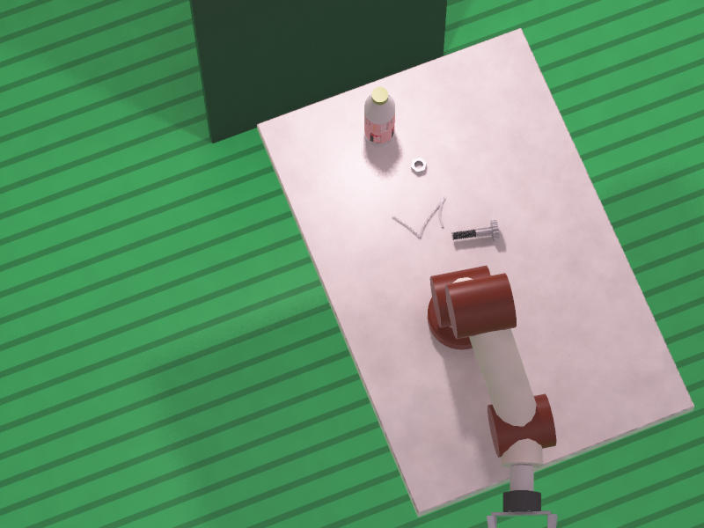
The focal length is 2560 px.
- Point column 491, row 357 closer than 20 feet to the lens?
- Yes.
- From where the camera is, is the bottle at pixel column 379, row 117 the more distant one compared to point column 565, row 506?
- No.
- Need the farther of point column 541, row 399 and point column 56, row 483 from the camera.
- Point column 56, row 483.
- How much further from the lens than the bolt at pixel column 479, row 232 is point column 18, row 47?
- 3.7 feet.
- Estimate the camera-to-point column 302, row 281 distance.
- 18.4 feet.
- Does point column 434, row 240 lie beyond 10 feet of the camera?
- Yes.
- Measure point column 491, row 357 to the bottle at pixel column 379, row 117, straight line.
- 1.9 feet.
